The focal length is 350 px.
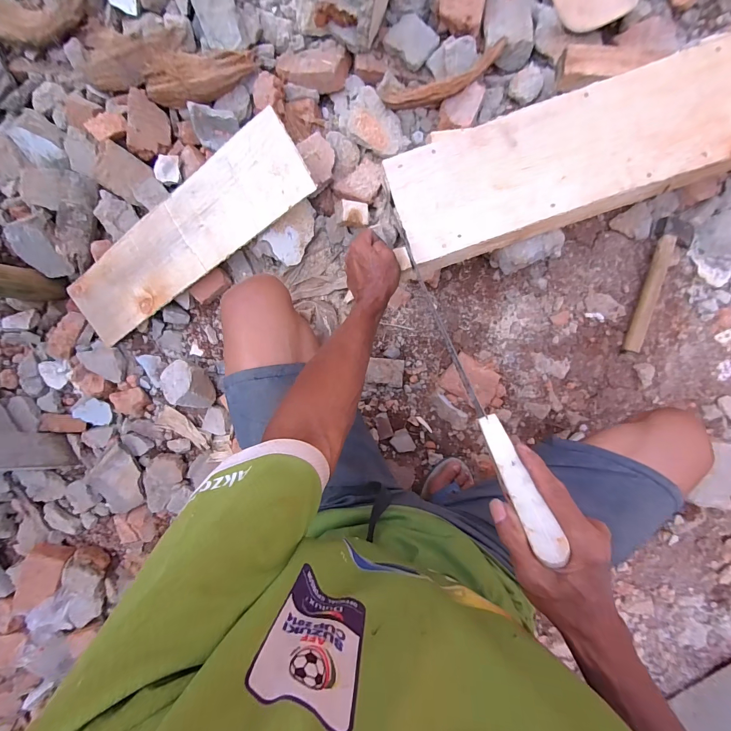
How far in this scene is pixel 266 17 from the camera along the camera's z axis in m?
0.696

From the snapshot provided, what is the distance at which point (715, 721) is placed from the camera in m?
0.674

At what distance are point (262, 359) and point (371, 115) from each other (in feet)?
1.761

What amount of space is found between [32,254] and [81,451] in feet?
1.477

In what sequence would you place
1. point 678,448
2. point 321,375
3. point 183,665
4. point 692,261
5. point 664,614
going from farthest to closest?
point 664,614 → point 692,261 → point 678,448 → point 321,375 → point 183,665

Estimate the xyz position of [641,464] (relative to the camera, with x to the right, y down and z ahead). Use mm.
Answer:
(355, 128, 453)

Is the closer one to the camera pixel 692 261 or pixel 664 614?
pixel 692 261

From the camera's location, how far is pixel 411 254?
1.623 feet

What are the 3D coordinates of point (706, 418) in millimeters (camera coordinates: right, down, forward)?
(669, 103, 690)

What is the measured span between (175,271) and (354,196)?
387mm

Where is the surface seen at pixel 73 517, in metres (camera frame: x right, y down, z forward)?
(-0.719, 0.376, 0.868)

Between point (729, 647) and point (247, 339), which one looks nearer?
point (247, 339)

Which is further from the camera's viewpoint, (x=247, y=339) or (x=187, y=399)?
(x=187, y=399)

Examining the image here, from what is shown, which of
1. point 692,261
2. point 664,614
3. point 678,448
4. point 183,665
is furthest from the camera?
point 664,614

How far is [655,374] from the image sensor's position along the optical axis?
681 millimetres

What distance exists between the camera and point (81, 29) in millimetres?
690

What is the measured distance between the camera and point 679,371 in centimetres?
68.7

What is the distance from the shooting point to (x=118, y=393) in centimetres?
81.2

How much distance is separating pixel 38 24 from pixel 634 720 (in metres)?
1.297

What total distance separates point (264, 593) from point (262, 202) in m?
0.617

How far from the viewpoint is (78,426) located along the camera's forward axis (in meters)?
0.832

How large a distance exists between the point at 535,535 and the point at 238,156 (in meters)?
0.703

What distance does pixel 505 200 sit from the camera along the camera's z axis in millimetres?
486
